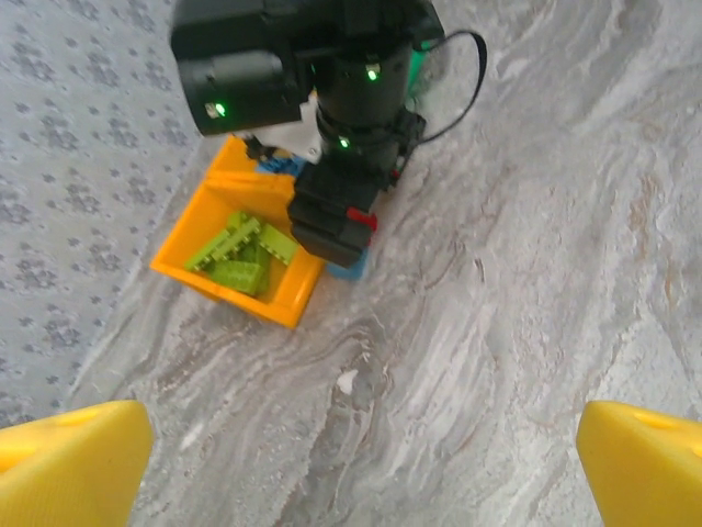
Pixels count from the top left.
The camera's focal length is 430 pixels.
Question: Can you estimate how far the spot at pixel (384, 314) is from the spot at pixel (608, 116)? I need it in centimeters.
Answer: 26.2

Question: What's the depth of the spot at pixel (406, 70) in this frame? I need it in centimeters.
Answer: 24.6

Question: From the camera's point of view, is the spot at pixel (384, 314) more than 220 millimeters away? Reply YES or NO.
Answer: YES.

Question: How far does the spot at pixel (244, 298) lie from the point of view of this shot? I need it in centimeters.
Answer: 38.5

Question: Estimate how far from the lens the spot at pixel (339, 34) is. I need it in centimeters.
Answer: 21.9

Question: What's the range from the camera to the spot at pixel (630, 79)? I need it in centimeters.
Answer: 37.9

